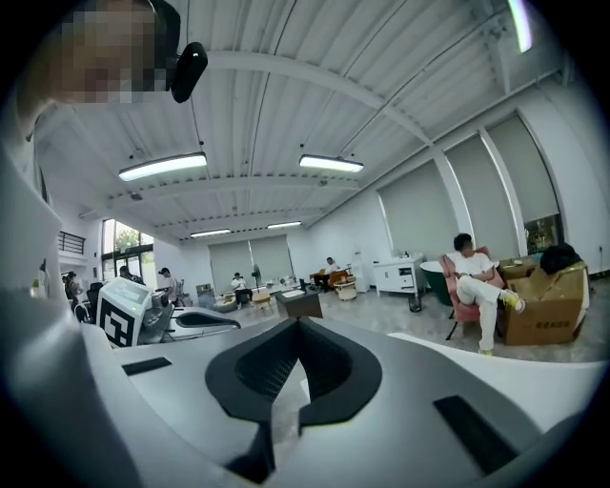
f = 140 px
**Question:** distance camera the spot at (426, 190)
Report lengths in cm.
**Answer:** 224.5 cm.

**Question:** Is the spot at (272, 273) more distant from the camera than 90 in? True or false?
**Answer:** True.

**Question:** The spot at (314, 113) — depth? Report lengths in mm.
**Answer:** 1371 mm.

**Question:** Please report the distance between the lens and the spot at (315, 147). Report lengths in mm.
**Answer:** 1990 mm.

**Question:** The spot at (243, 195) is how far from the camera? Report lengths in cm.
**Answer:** 299.7 cm.

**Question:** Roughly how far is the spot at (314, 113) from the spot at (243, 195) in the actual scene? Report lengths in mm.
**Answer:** 2247 mm.

